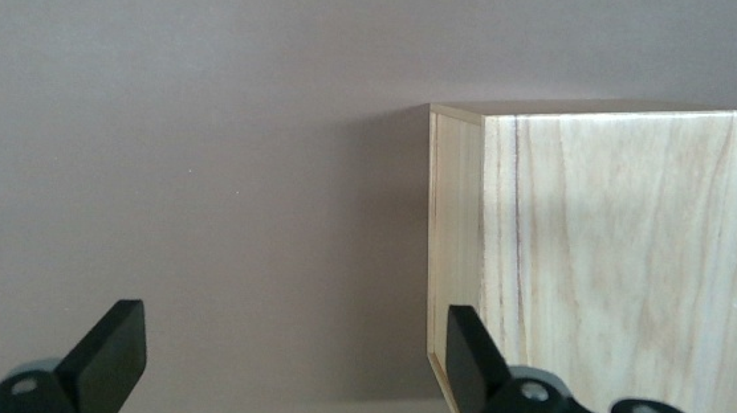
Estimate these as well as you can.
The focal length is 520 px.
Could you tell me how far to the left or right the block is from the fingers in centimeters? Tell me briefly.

Measured left/right from the fingertips, the block sits 24.5 cm right.

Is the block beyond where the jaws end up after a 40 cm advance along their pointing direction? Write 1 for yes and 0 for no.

0

